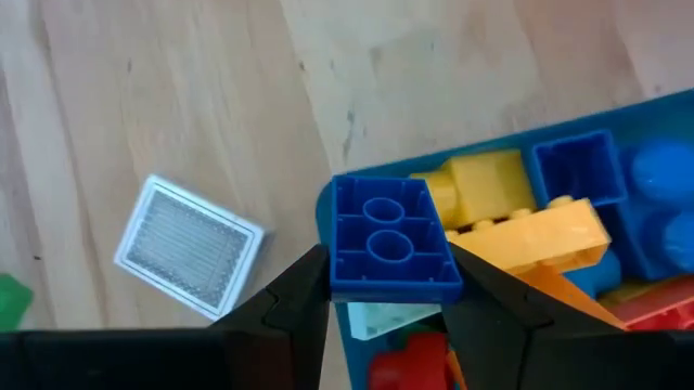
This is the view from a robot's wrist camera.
Q: Of the two, the teal tray located at x=510, y=142 and the blue brick located at x=387, y=238, which one is farther back? Answer in a sentence.
A: Seen from the camera, of the teal tray located at x=510, y=142 and the blue brick located at x=387, y=238 the further one is the teal tray.
Q: Can you see whether point x=189, y=310 or point x=392, y=262 is farther from the camera? Answer in a sentence.
A: Between point x=189, y=310 and point x=392, y=262, the greater distance from the camera belongs to point x=189, y=310.
Q: Distance from camera: which is greater, point x=76, y=85 or point x=543, y=217? Answer in a sentence.
A: Depth comparison of point x=76, y=85 and point x=543, y=217: the farther is point x=76, y=85.
